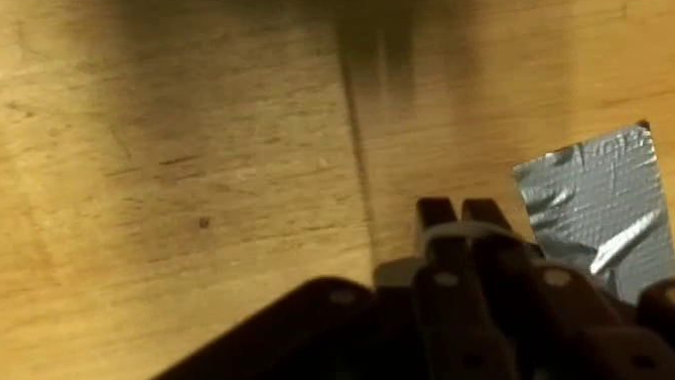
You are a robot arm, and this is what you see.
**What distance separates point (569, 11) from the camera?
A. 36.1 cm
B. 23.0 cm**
B.

